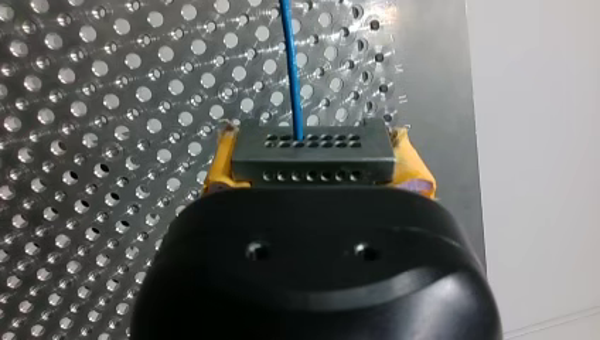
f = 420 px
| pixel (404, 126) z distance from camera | 294 mm |
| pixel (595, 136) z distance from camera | 1092 mm |
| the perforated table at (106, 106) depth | 264 mm |
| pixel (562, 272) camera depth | 1201 mm |
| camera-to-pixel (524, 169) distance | 1088 mm |
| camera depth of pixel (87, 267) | 291 mm |
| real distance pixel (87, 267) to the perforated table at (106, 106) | 112 mm |
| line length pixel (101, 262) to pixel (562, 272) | 1282 mm |
